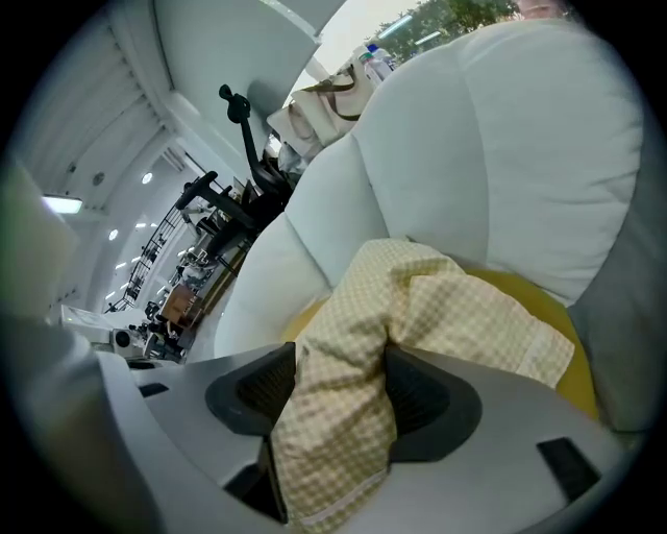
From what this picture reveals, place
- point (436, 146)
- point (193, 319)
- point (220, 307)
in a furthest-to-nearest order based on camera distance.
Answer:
1. point (193, 319)
2. point (220, 307)
3. point (436, 146)

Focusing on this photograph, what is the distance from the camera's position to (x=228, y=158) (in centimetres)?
151.4

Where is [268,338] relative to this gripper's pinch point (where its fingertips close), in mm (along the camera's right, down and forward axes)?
(-111, 70, 146)

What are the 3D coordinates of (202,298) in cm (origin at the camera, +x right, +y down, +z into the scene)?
(-254.9, 57.4, 247.5)

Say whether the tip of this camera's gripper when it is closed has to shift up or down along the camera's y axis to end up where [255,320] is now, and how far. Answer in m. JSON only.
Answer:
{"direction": "down", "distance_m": 0.042}

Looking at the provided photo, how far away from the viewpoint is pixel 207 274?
353.7 centimetres

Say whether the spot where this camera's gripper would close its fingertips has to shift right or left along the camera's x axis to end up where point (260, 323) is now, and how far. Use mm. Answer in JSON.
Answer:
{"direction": "left", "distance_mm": 130}

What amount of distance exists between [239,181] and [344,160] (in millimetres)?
2365

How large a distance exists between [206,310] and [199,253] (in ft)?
6.621

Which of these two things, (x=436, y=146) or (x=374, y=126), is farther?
(x=374, y=126)

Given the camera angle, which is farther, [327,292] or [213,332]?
[213,332]

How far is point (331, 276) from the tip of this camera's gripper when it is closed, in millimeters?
200

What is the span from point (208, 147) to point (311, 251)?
2.353 m

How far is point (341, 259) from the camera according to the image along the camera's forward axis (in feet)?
0.951

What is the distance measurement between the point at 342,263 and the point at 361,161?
0.204 metres

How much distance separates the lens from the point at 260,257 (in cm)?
34.1

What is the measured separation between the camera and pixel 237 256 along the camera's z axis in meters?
2.493

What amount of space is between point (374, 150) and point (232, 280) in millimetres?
2811

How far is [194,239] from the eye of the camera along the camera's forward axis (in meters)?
2.790

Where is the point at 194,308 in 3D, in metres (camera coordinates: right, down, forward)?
(-2.740, 0.764, 2.410)

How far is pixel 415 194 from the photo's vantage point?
0.665 feet

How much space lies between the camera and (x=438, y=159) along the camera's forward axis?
0.161 meters

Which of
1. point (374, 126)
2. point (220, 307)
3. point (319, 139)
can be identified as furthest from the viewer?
point (220, 307)

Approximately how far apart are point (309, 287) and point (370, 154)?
0.904ft

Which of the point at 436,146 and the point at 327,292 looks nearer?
the point at 436,146

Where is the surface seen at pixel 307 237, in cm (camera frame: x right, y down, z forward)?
(-5.9, -6.9, 33.3)

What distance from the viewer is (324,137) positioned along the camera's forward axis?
0.474 metres
